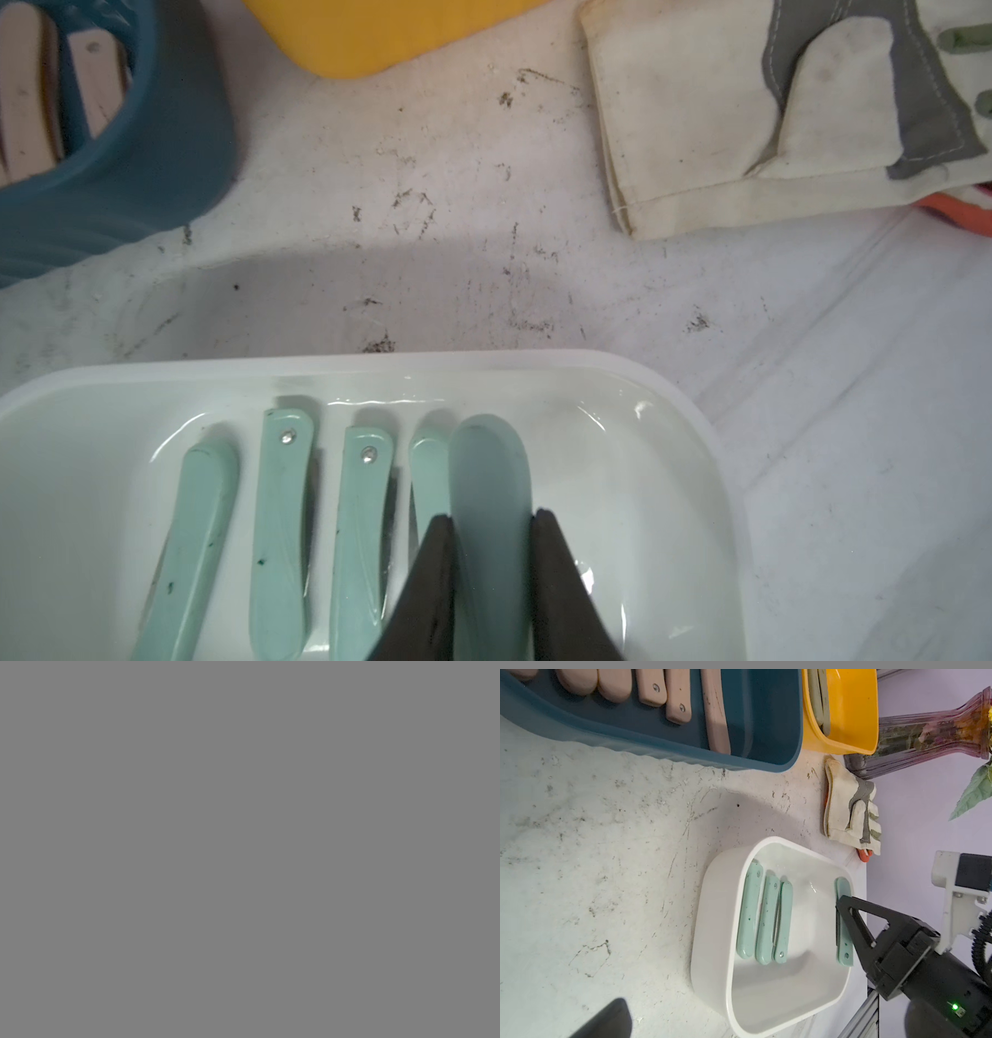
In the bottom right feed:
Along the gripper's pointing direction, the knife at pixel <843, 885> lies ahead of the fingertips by 24.0 cm.
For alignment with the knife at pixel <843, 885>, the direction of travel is right.
